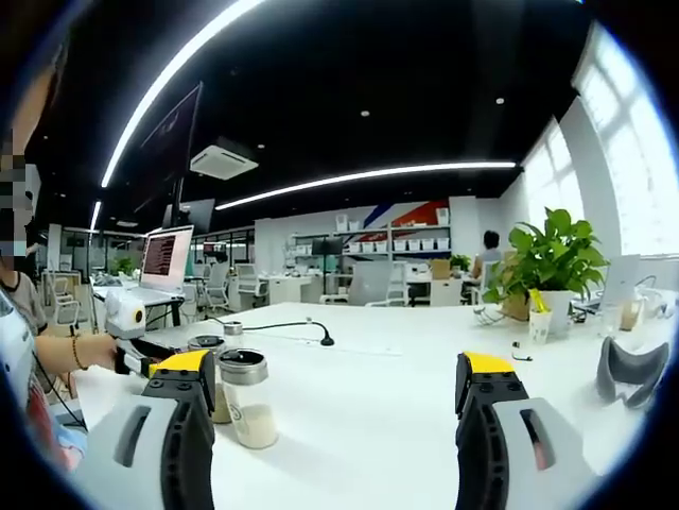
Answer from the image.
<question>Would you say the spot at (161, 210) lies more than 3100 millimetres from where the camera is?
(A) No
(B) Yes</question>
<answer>B</answer>
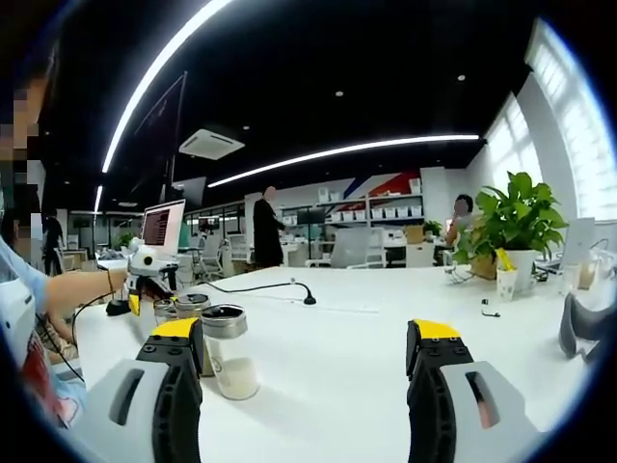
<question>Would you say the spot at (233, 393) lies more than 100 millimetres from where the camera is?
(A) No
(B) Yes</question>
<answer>B</answer>
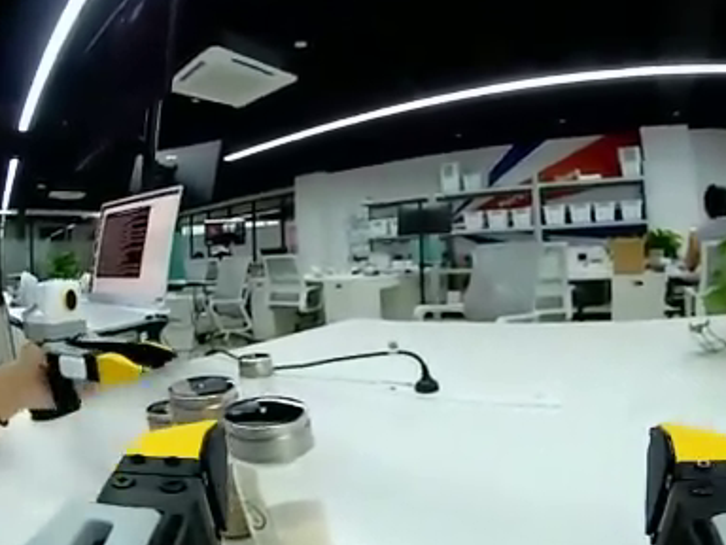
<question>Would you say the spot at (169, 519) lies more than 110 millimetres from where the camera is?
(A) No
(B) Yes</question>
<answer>A</answer>
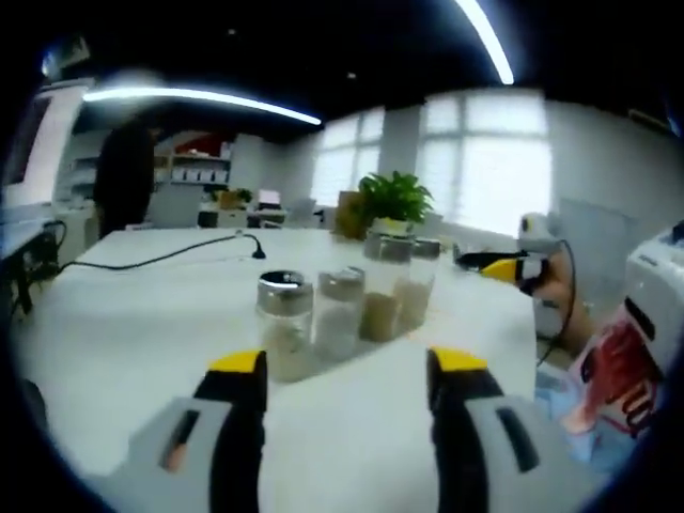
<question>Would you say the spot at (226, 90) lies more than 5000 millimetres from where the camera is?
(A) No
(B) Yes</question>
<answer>A</answer>
